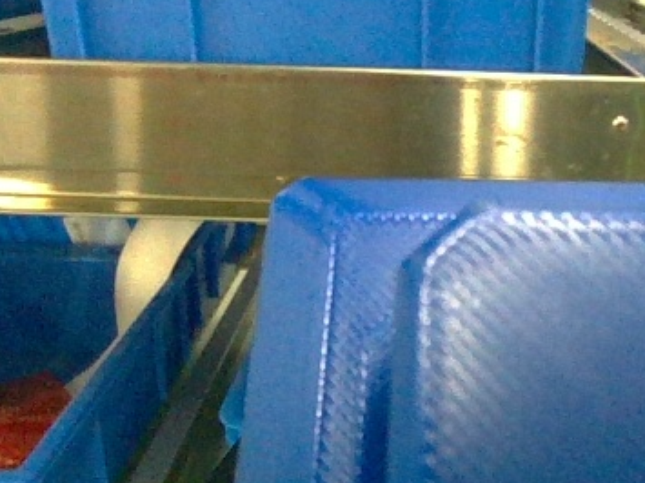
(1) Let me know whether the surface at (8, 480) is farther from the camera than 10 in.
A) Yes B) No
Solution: A) Yes
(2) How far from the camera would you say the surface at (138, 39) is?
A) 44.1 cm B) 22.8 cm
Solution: A) 44.1 cm
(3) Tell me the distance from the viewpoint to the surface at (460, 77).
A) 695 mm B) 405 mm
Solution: B) 405 mm
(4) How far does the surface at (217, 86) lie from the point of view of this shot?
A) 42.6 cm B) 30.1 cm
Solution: A) 42.6 cm
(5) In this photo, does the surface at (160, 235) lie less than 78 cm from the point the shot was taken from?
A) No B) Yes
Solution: A) No
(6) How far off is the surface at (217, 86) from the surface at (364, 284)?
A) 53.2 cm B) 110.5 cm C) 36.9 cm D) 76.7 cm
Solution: C) 36.9 cm
